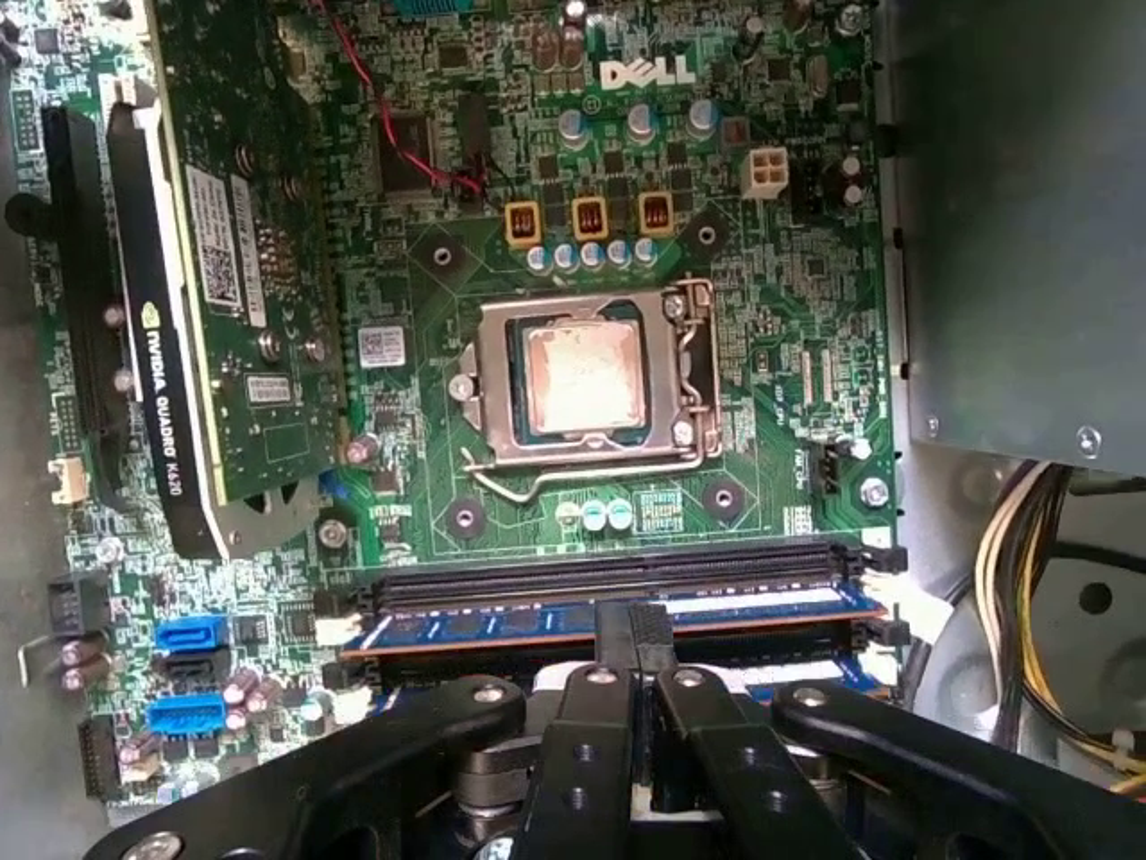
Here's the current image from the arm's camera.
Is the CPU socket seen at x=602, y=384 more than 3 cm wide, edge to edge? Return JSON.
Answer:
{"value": true}
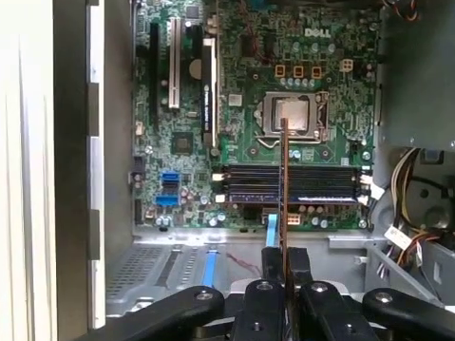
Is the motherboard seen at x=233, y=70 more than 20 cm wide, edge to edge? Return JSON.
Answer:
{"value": true}
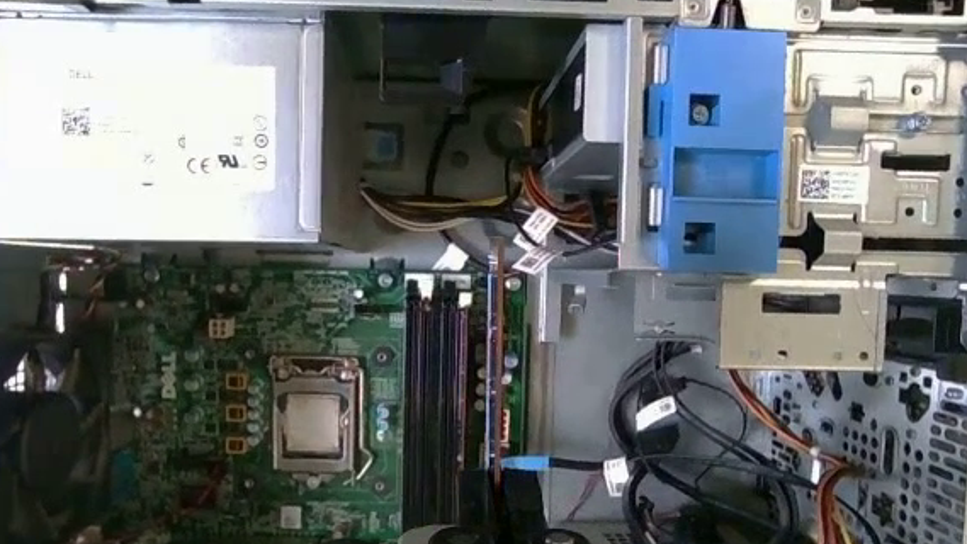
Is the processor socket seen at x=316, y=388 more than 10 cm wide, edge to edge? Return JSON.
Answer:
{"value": false}
